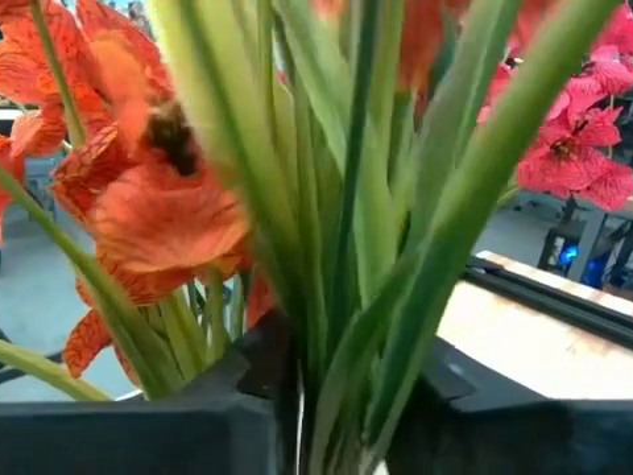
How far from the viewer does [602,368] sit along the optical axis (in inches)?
21.87

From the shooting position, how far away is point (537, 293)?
0.712m

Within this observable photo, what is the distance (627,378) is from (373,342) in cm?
61.3

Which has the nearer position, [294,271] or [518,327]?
[294,271]

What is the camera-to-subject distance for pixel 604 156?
184 millimetres

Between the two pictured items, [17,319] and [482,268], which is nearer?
[482,268]

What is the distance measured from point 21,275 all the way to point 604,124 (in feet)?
8.564

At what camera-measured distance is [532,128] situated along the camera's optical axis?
0.060 m

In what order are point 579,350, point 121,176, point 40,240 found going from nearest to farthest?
point 121,176 → point 579,350 → point 40,240

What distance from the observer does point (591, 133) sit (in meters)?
0.173

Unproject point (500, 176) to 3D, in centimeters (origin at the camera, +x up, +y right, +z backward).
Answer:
(0.9, 2.5, -6.1)

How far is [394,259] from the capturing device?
0.246 ft

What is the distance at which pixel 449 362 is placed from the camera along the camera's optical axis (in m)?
0.071

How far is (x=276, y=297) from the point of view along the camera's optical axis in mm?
85

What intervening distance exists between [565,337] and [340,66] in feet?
2.202

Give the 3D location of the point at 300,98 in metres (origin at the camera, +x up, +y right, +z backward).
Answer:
(0.024, -0.003, -0.074)

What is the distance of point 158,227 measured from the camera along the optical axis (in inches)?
3.24

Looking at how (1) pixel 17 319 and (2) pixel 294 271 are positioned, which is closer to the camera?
(2) pixel 294 271

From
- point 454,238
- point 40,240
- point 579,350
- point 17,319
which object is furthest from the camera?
point 40,240

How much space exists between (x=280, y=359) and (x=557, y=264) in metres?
2.700

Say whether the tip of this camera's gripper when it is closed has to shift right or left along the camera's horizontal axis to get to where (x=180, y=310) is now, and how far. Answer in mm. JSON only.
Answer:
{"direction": "left", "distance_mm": 35}

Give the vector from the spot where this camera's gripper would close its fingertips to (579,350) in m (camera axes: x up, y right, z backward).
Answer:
(-0.132, 0.349, -0.480)

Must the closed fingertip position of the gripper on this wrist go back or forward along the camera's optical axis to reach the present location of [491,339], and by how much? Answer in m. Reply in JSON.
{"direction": "forward", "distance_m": 0.477}

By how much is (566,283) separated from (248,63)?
90.0 cm

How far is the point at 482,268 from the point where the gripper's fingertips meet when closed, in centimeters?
73.7

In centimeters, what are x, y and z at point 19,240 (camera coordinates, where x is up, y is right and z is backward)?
(-2.0, -185.8, -253.6)

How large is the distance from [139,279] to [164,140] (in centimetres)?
3.0
